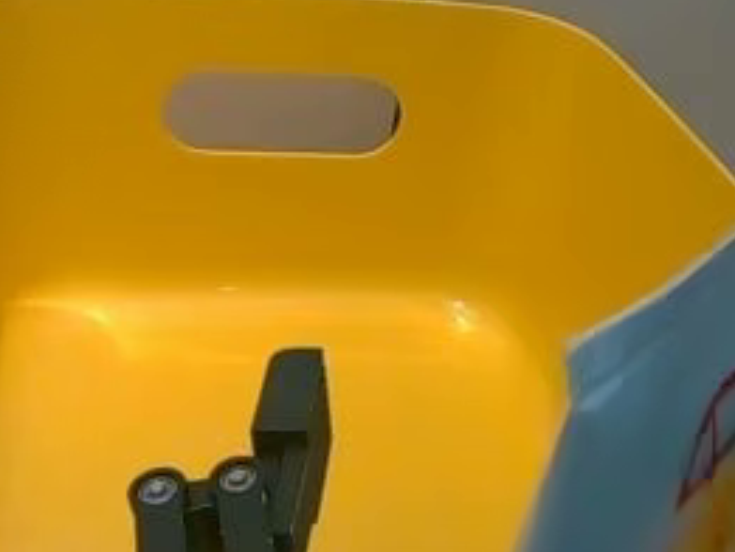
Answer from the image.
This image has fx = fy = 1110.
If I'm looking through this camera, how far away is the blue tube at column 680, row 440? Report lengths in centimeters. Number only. 14.5
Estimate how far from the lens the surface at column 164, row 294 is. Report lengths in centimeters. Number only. 40.4
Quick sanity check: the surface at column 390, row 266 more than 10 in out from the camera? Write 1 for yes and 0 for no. 1
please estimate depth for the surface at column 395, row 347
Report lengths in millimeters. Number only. 406
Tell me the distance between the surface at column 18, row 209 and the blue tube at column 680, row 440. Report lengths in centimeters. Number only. 27.7
